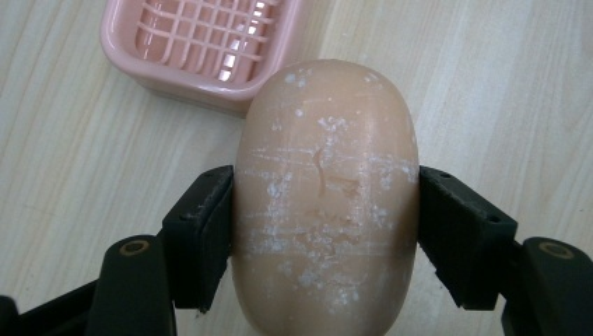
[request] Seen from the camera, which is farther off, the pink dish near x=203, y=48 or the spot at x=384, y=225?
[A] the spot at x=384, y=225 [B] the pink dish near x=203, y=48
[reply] B
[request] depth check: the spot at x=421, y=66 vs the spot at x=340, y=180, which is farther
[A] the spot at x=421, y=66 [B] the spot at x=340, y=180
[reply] A
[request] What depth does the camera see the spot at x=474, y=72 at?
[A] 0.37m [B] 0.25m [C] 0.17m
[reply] C
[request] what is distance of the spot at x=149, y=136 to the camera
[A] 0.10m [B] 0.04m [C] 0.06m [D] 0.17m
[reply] D
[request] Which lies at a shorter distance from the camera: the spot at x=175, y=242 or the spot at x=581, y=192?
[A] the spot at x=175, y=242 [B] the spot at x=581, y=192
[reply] A
